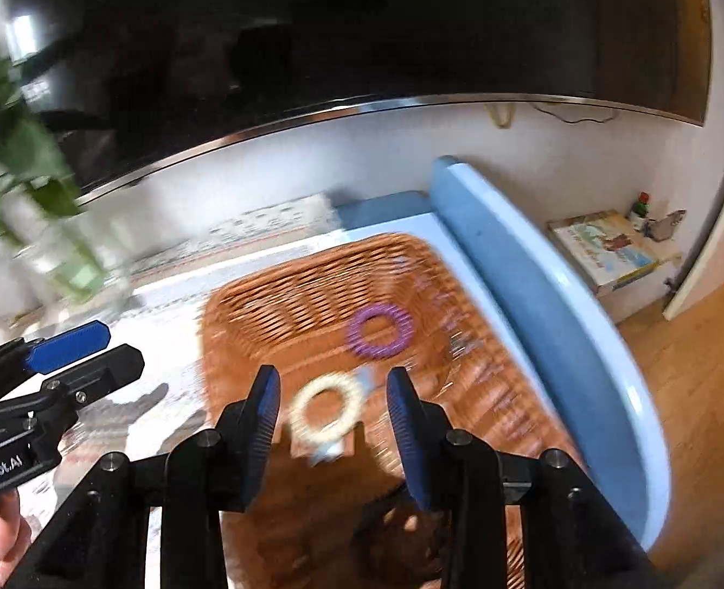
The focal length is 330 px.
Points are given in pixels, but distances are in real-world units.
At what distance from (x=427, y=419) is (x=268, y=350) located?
206 millimetres

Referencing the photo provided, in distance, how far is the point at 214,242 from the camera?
0.40m

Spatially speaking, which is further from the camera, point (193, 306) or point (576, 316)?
point (193, 306)

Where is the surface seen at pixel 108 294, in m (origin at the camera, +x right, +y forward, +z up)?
(-0.307, 0.322, -0.001)

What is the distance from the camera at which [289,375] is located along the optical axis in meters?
0.26

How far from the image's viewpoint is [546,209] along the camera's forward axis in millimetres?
517

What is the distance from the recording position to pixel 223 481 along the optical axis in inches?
2.52

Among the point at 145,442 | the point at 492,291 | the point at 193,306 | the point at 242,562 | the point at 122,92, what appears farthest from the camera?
the point at 193,306

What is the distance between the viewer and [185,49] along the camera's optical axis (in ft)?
0.54

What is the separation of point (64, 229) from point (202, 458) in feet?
1.15

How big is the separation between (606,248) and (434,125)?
0.42 m

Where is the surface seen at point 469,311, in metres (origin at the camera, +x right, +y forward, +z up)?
(0.074, 0.222, -0.012)

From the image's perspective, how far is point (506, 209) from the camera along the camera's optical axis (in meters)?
0.27

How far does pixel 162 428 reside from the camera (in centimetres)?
24.3

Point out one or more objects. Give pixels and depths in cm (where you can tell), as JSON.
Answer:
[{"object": "wicker basket", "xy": [282, 287], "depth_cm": 26.3}, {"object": "cream ring", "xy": [328, 412]}]

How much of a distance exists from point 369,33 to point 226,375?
0.27 meters

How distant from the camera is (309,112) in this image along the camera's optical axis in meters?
0.23

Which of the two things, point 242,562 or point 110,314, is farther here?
point 110,314
